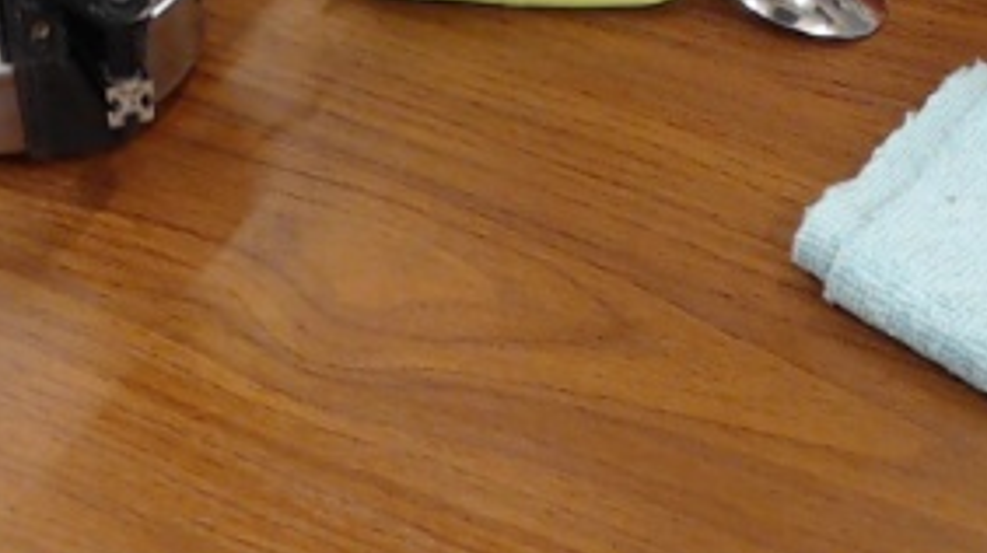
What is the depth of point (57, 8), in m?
0.464
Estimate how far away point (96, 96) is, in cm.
49.4
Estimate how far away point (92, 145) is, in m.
0.502
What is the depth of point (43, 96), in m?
0.478
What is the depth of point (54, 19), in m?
0.465
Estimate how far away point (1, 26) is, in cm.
49.2
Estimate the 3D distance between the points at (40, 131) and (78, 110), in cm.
1.1
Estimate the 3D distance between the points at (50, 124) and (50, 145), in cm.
0.7
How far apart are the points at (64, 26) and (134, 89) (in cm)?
3.0
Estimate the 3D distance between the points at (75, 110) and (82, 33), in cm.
3.4
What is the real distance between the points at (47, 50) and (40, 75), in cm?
0.7
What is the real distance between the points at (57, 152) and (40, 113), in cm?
1.3
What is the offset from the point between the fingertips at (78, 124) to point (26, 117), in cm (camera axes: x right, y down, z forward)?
-1.2, -0.2, -0.1
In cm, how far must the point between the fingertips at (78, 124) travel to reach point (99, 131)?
1.3
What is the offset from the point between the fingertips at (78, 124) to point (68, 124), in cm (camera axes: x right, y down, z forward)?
0.2, 0.2, -1.6
